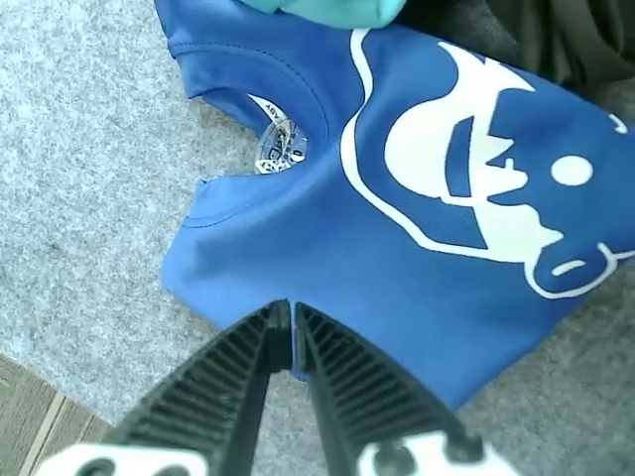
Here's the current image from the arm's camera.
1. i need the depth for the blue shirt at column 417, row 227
7.0 in
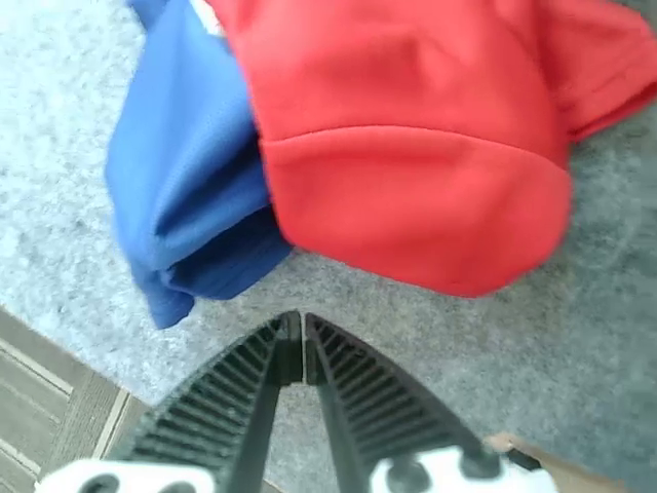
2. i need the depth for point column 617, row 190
8.3 in
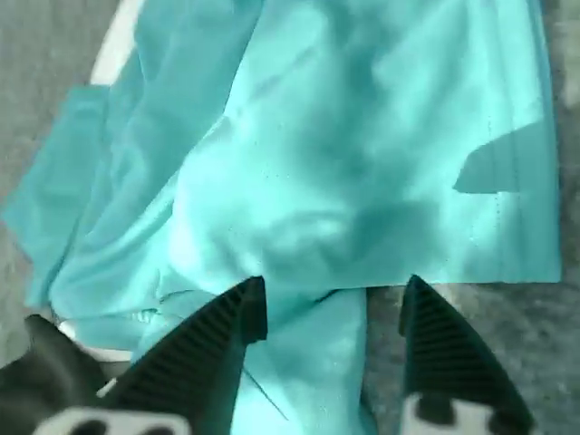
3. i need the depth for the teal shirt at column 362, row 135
6.6 in
